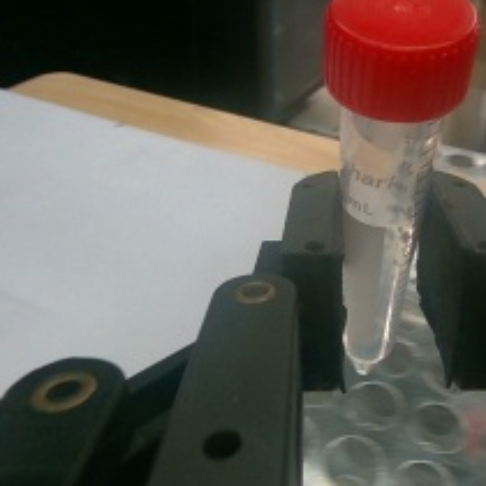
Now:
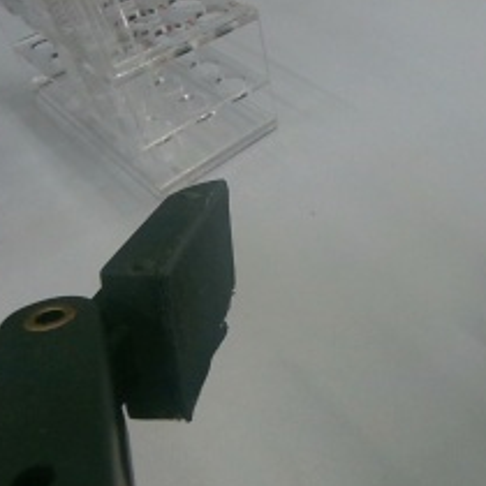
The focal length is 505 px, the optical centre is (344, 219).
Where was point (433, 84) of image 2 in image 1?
[136, 271]
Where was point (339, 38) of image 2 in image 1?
[41, 231]
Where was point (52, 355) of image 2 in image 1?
on the gripper
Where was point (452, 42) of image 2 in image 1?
[159, 221]
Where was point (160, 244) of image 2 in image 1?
on the gripper
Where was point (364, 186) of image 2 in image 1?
hidden
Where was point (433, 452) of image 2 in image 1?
out of view
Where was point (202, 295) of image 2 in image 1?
on the gripper
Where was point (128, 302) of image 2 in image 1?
on the gripper
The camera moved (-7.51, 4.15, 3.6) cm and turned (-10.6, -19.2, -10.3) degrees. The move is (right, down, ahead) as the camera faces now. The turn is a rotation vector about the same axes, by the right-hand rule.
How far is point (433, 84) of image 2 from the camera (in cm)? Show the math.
Same point in image 1: (136, 271)
Lens distortion: small
Corrected for the turn = (136, 271) rotated by (10.6, 19.2, 10.3) degrees = (318, 156)
Parallax in x = 318 − 433 = -115 px
Pixels from centre = 318 − 344 = -26 px
Depth = (focal length × move right − pixels from centre × move ahead) / parallax = (505 × (-7.51) − (-26) × 3.6) / (-115) = (-3792.55 − (-93.6)) / (-115) = -3698.95 / (-115) = 32.2 cm
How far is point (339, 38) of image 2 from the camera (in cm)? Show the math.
Same point in image 1: (41, 231)
Lens distortion: small
Corrected for the turn = (41, 231) rotated by (10.6, 19.2, 10.3) degrees = (245, 106)
Parallax in x = 245 − 339 = -94 px
Pixels from centre = 245 − 344 = -99 px
Depth = (focal length × move right − pixels from centre × move ahead) / parallax = (505 × (-7.51) − (-99) × 3.6) / (-94) = (-3792.55 − (-356.4)) / (-94) = -3436.15 / (-94) = 36.6 cm
